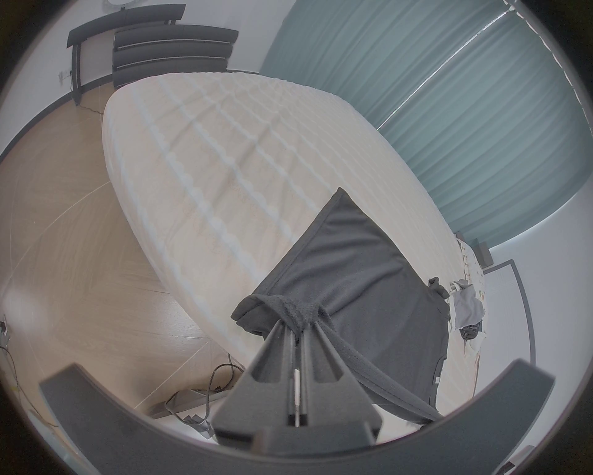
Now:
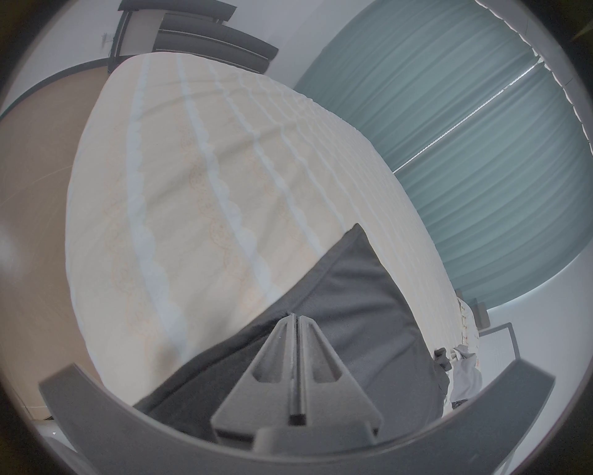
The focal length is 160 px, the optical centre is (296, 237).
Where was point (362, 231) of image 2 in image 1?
[344, 192]
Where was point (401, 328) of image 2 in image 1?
[388, 257]
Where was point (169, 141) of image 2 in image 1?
[203, 162]
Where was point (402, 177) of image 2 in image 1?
[388, 131]
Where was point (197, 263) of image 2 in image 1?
[251, 229]
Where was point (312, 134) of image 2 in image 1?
[294, 119]
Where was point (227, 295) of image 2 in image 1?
[270, 242]
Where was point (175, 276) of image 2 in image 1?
[242, 238]
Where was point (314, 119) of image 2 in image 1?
[292, 102]
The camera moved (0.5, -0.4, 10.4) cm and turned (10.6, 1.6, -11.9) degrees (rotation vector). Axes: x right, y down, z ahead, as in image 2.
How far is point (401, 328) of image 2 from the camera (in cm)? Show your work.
Match in image 1: (388, 257)
Lens distortion: too large to triangulate
Depth ≈ 19.8 cm
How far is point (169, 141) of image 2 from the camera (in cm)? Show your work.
Match in image 1: (203, 162)
Lens distortion: too large to triangulate
Depth ≈ 12.2 cm
